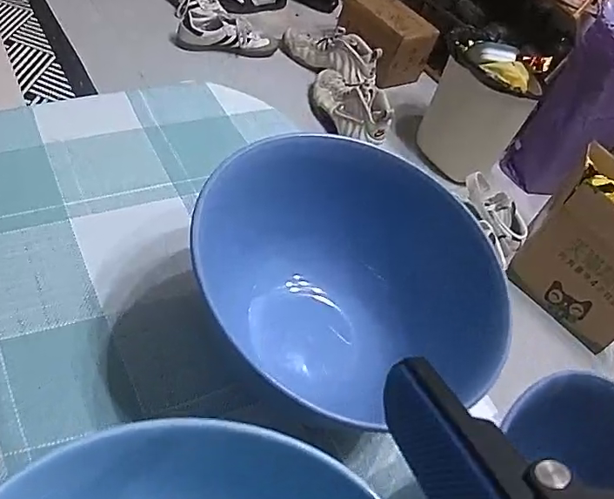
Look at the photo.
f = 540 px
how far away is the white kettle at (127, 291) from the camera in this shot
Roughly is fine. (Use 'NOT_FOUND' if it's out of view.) NOT_FOUND
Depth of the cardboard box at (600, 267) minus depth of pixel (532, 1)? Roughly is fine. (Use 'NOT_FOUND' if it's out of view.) -0.4 m.
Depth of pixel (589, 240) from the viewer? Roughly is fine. 1.3 m.
